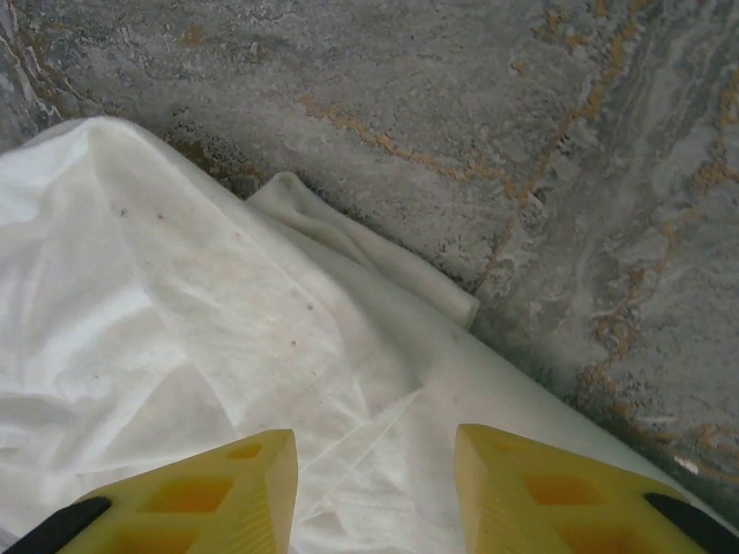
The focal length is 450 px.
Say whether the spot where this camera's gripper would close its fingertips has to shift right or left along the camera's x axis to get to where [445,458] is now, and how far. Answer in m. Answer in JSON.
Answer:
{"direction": "right", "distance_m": 0.022}

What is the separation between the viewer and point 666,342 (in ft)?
0.40

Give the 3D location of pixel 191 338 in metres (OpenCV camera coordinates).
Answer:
(-0.062, 0.021, 0.154)

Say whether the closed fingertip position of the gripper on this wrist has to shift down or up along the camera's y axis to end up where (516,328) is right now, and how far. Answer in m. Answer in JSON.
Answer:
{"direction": "up", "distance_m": 0.020}

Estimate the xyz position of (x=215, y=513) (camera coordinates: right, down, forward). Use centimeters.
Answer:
(-2.1, 3.2, 6.1)

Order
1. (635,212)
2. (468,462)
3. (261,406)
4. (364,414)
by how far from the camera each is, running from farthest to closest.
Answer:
(261,406) → (364,414) → (635,212) → (468,462)

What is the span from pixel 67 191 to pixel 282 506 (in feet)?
0.50

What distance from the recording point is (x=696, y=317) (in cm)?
11.6

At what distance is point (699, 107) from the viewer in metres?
0.10

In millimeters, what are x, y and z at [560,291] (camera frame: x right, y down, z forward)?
(54, 4, 127)

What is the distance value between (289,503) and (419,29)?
0.395 feet

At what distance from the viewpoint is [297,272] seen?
13.7cm

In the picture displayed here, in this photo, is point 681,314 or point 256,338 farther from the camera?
point 256,338

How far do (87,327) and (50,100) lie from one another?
9.1 centimetres

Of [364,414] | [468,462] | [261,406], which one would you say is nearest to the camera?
[468,462]

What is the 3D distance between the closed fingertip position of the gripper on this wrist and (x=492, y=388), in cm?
4.9

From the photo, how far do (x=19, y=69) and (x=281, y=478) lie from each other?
199 millimetres

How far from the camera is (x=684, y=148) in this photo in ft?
0.35

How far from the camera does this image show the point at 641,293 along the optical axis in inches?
4.71

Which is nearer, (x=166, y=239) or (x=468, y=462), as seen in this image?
(x=468, y=462)

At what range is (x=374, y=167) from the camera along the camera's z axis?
0.450ft

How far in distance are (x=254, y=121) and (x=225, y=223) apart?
37 millimetres

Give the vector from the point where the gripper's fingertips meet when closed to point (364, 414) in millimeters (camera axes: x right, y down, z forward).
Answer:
(-3, 6, 43)

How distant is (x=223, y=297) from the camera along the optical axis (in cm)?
14.8

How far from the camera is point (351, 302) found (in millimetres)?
128

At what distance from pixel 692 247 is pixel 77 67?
21.2 centimetres

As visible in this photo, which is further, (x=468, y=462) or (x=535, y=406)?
(x=535, y=406)
